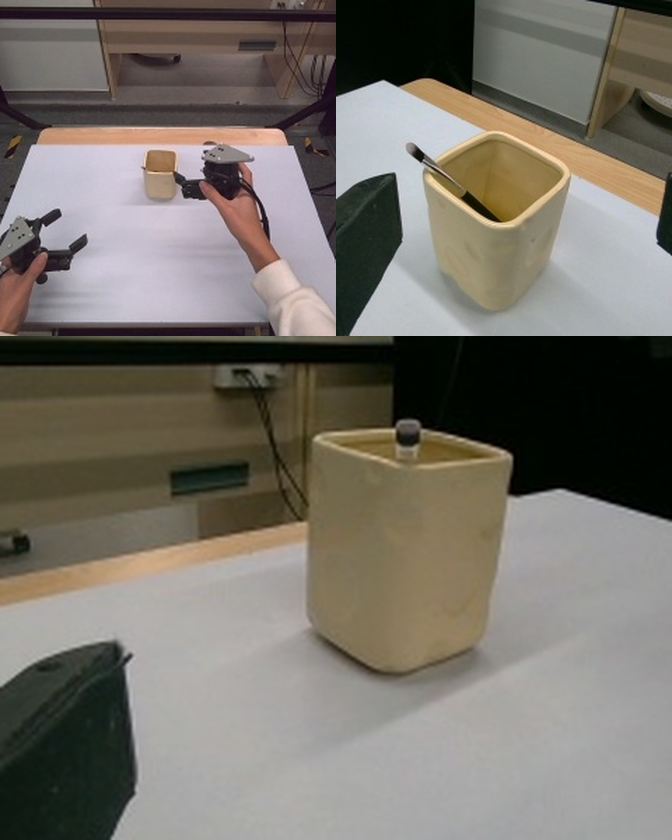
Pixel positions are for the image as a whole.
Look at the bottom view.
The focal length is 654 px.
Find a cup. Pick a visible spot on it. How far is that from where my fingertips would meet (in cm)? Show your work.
Where the fingertips would meet: at (419, 670), depth: about 11.4 cm
Cup: at (409, 550), depth: about 29.6 cm
Forward = object depth - fingertip depth = 29.6 - 11.4 = 18.2 cm
Right of the fingertips: about 1.1 cm
Down from the fingertips: about -4.2 cm
Straight-line distance = sqrt(forward^2 + right^2 + down^2) = sqrt(18.2^2 + 1.1^2 + (-4.2)^2) = 18.7 cm
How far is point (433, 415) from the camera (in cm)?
151.3
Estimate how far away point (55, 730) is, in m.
0.07
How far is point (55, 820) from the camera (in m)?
0.07
